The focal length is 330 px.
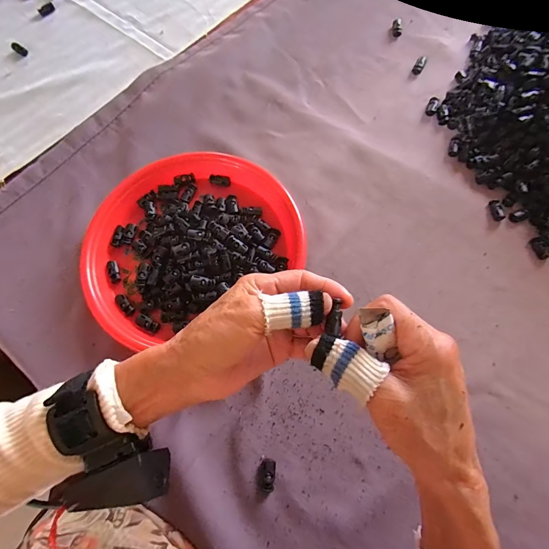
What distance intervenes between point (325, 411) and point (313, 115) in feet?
1.294

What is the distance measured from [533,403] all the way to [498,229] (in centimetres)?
20.0

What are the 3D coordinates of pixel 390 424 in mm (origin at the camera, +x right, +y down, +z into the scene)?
(65, 83, 182)

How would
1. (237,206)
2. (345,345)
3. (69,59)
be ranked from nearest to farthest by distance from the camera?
(345,345)
(237,206)
(69,59)

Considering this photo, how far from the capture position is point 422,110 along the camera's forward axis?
472mm

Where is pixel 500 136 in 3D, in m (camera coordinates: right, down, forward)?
(0.293, -0.179, 0.424)

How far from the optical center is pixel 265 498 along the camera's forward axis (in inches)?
12.58

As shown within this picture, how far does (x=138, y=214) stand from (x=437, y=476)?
0.413 m

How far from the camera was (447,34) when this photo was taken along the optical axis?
1.695 ft

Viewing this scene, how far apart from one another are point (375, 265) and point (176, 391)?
271mm

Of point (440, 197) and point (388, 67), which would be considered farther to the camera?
point (388, 67)

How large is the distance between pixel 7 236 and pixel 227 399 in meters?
0.358

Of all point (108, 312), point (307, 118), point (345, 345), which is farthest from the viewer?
point (307, 118)

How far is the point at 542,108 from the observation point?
1.335ft

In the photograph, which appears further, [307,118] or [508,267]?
[307,118]

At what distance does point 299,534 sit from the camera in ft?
1.017

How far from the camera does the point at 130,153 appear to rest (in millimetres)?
455

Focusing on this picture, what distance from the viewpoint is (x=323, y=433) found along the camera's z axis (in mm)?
338

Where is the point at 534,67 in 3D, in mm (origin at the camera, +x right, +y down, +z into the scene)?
(338, -268, 424)

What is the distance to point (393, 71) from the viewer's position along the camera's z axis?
50.2cm

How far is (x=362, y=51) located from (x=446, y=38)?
0.436ft

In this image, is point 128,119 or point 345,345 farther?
point 128,119

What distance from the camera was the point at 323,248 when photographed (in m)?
0.404
